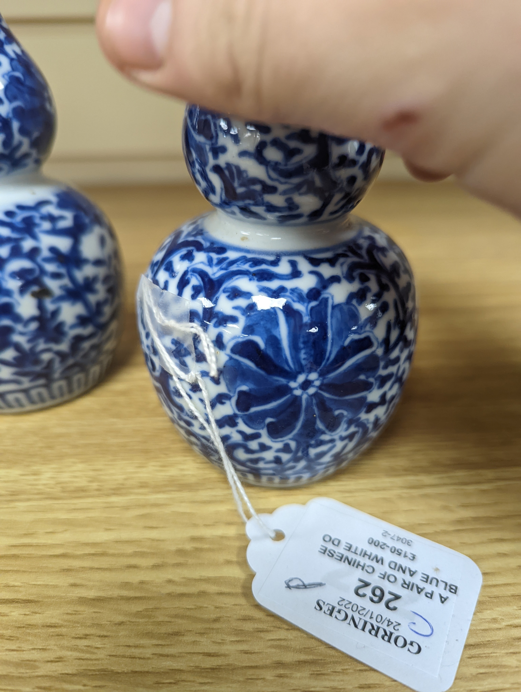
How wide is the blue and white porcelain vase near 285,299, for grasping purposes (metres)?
0.066
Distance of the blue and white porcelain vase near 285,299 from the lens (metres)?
0.187
